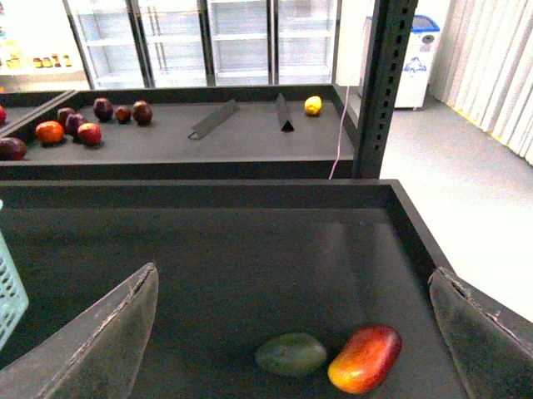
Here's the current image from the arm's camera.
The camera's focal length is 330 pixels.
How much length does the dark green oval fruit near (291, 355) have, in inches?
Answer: About 3.8 inches
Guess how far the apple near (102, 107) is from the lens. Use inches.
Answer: About 52.0 inches
